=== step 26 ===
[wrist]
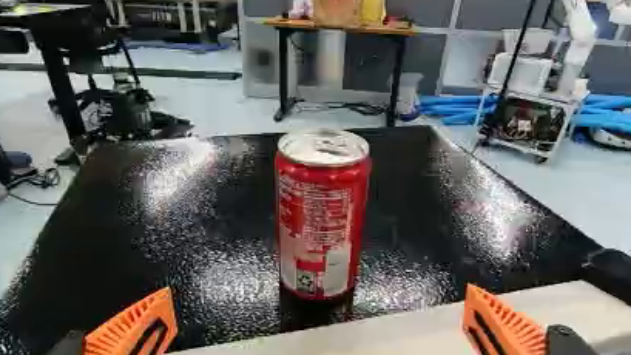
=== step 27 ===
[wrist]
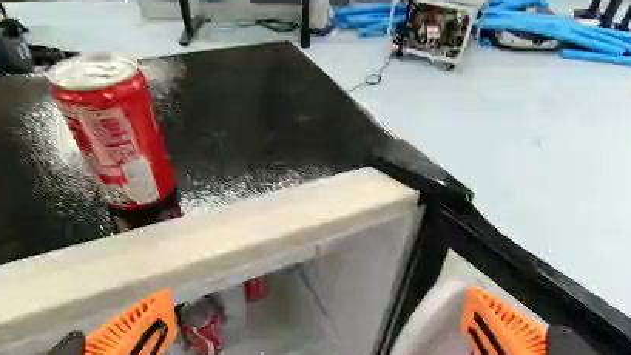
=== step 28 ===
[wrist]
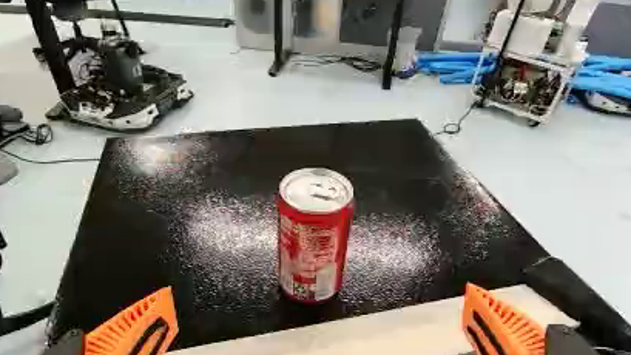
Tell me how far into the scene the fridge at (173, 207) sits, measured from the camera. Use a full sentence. From the viewpoint of this photo, the fridge at (173, 207) is 40.0 cm away.
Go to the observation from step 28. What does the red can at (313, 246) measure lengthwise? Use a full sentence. The maximum extent of the red can at (313, 246) is roughly 11.0 cm.
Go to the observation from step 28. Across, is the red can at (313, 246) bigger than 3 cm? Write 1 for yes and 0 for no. 1
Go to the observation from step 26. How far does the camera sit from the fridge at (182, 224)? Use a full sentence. The image puts the fridge at (182, 224) at a depth of 32.3 cm.
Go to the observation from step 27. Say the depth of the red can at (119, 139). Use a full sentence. The distance from the camera to the red can at (119, 139) is 25.0 cm.
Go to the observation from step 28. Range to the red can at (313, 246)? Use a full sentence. Relative to the camera, the red can at (313, 246) sits at a depth of 26.9 cm.
